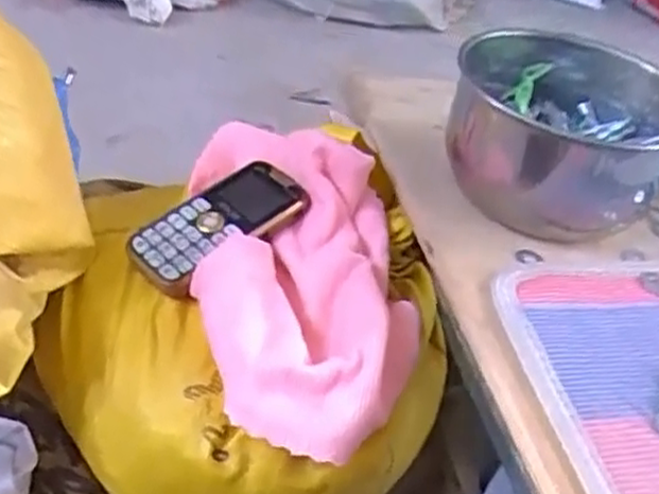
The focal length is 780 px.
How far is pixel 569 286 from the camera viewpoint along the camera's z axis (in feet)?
1.63

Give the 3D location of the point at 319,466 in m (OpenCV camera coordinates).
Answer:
(-0.006, 0.133, 0.470)

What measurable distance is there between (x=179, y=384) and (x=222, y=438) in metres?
0.04

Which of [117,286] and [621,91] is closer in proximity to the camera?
[117,286]

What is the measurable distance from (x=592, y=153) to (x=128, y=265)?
0.32 meters

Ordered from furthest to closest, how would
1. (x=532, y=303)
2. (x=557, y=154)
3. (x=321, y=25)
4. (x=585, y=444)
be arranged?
(x=321, y=25), (x=557, y=154), (x=532, y=303), (x=585, y=444)

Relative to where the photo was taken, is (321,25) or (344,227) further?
(321,25)

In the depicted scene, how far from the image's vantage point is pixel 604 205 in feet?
1.76

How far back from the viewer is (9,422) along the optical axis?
0.51m

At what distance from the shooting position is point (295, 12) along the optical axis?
2.16 m

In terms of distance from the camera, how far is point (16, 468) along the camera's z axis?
50.9 cm

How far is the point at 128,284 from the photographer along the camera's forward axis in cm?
52.2

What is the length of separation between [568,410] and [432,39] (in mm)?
2061

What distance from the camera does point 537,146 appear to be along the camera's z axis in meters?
0.52

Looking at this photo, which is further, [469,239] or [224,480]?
[469,239]

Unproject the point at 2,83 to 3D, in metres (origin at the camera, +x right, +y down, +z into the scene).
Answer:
(-0.195, -0.098, 0.466)

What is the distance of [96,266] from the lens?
53.1cm

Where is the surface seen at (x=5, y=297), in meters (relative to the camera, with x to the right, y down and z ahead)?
(-0.190, 0.030, 0.458)

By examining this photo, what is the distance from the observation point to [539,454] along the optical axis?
15.59 inches

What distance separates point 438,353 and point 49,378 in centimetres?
27.6

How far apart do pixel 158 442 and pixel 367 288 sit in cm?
16.6

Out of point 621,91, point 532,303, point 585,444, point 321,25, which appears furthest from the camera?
point 321,25

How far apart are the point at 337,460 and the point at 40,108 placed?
288mm
